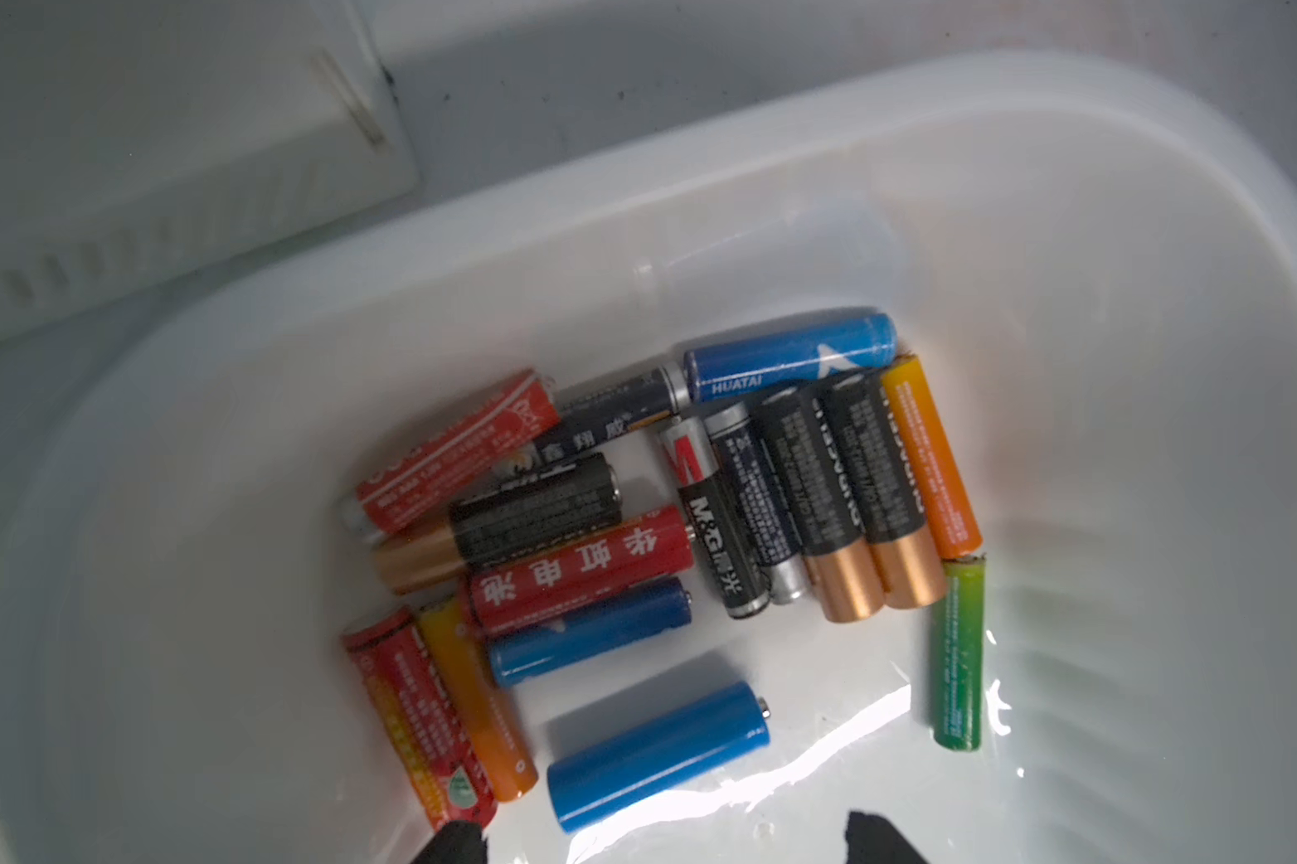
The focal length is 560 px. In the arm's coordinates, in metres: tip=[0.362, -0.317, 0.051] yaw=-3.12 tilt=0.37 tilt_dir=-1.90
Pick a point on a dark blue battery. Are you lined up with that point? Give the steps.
Dark blue battery: pixel (644, 611)
Where the gripper would land: (650, 741)
Error right in the picture ≈ 0.000 m
Error up in the picture ≈ 0.027 m
Picture right, in the arm's axes = (cos(yaw), sin(yaw)) = (cos(-3.12), sin(-3.12)) = (-1.000, -0.022)
Picture up, in the arm's axes = (-sin(yaw), cos(yaw)) = (0.022, -1.000)
Move = error right × picture right + error up × picture up = 0.000 × (-1.000, -0.022) + 0.027 × (0.022, -1.000) = (0.001, -0.027) m
New position = tip + move = (0.362, -0.317) + (0.001, -0.027) = (0.363, -0.344) m
Distance to move = √(0.001² + (-0.027)²) = 0.027 m
Lined up (within 0.02 m)? 0.027 ≥ 0.02, so no
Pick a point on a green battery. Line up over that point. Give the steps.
Green battery: pixel (959, 611)
Where the gripper would land: (650, 741)
Error right in the picture ≈ 0.070 m
Error up in the picture ≈ 0.025 m
Picture right, in the arm's axes = (cos(yaw), sin(yaw)) = (cos(-3.12), sin(-3.12)) = (-1.000, -0.022)
Picture up, in the arm's axes = (-sin(yaw), cos(yaw)) = (0.022, -1.000)
Move = error right × picture right + error up × picture up = 0.070 × (-1.000, -0.022) + 0.025 × (0.022, -1.000) = (-0.069, -0.027) m
New position = tip + move = (0.362, -0.317) + (-0.069, -0.027) = (0.293, -0.344) m
Distance to move = √((-0.069)² + (-0.027)²) = 0.074 m
Already lined up (within 0.02 m)? 0.074 ≥ 0.02, so no
